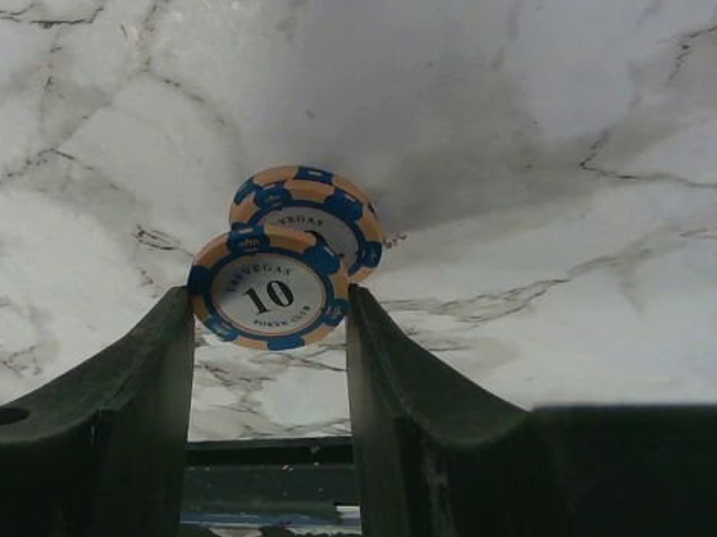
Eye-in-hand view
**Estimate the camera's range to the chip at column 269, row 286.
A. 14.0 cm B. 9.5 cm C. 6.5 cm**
A.

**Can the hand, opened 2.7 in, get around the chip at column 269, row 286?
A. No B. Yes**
B.

